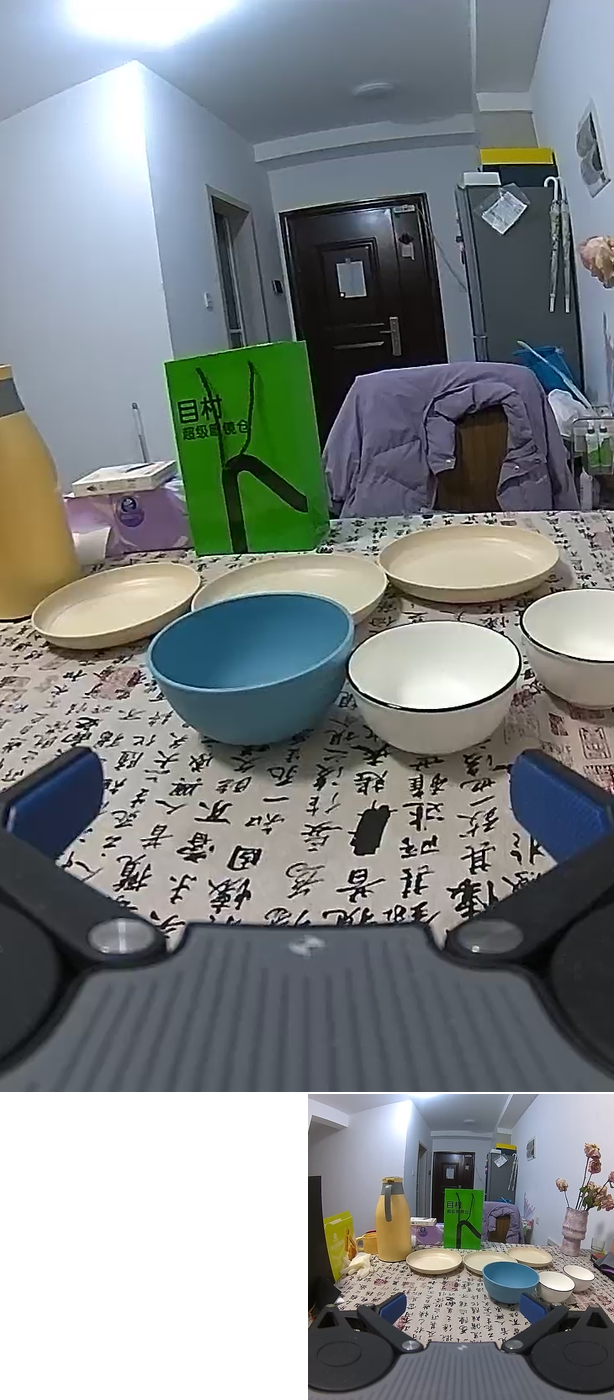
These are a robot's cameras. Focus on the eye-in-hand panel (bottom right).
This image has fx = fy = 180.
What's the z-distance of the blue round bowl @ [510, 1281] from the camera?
495 mm
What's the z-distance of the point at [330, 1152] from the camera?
2552 mm
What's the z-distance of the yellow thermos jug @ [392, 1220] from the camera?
597 mm
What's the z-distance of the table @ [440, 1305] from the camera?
416 mm
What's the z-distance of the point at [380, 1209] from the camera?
593 mm
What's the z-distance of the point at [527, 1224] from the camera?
2330 mm
